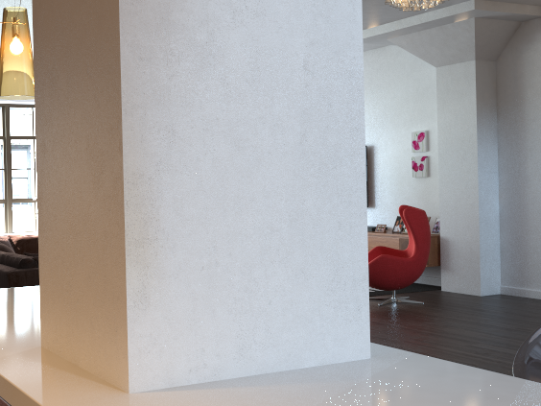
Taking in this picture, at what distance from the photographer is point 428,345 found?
21.9 ft

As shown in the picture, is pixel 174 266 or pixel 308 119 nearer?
pixel 174 266

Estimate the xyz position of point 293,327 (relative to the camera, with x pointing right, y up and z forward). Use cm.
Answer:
(5, -27, 188)

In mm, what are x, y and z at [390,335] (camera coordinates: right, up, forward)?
(980, -1084, 7089)

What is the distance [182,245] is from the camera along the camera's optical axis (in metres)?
1.73

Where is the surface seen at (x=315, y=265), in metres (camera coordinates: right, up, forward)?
(0.10, -0.14, 1.91)

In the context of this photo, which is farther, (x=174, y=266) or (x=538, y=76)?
(x=538, y=76)

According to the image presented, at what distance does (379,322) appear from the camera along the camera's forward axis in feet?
25.5

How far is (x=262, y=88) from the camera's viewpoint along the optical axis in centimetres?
183

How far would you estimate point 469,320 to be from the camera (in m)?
7.81

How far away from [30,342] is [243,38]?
1027mm

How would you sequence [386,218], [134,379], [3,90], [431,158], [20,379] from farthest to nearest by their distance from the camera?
[386,218] > [431,158] > [3,90] > [20,379] > [134,379]

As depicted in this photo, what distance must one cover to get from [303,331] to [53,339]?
65 centimetres

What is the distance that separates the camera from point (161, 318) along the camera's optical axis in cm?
171

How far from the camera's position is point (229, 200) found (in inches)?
70.5

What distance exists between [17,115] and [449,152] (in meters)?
6.48

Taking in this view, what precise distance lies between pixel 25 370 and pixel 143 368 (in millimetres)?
363

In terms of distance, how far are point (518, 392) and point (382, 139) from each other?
9.61 meters

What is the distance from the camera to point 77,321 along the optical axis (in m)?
1.93

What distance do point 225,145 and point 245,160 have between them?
6 centimetres

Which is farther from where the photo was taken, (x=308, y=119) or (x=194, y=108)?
(x=308, y=119)

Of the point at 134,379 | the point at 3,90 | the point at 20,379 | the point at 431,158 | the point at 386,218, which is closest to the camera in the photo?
the point at 134,379

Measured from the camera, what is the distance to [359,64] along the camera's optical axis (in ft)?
6.46
